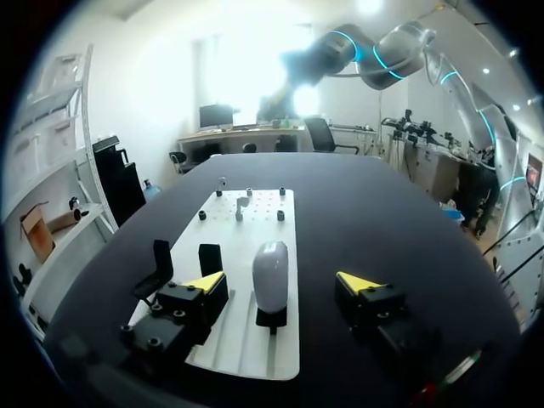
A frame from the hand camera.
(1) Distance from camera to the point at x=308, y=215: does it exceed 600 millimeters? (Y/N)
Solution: N
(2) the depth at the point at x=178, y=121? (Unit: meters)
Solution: About 1.992 meters.
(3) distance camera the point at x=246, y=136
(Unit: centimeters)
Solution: The camera is 223.6 centimeters from the point at x=246, y=136.
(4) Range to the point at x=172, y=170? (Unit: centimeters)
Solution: Approximately 208.4 centimeters.
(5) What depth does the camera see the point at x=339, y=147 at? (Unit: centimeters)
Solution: The point at x=339, y=147 sits about 191.5 centimeters away.
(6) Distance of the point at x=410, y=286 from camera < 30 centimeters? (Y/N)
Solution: Y
